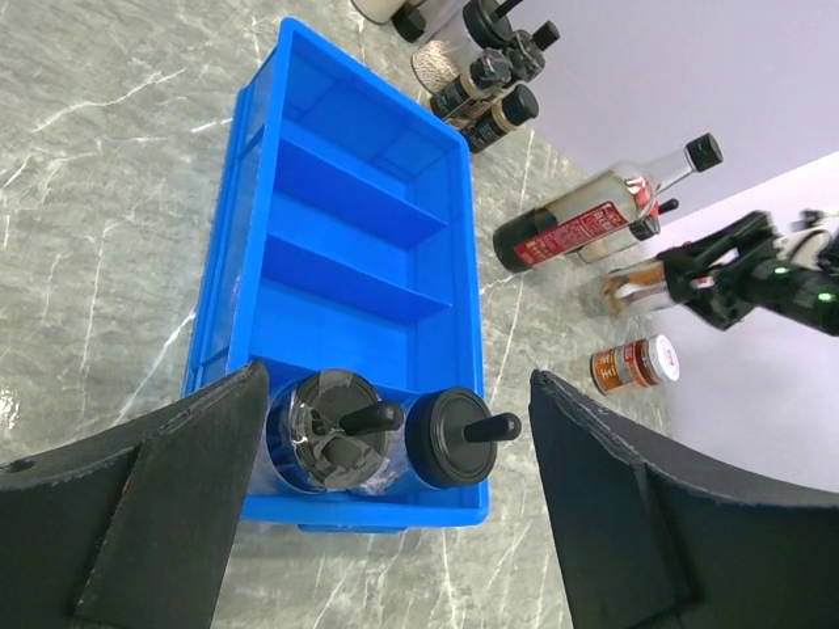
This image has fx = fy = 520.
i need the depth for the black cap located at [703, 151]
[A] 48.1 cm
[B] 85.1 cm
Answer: A
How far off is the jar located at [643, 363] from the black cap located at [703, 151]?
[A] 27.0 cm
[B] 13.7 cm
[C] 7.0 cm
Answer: A
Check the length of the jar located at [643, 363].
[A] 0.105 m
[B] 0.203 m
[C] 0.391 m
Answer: A
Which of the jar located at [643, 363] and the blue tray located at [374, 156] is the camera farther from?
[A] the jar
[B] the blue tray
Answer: A
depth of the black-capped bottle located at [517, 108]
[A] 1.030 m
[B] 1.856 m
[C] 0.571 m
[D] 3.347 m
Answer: C
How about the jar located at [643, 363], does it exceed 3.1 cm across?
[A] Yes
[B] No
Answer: A
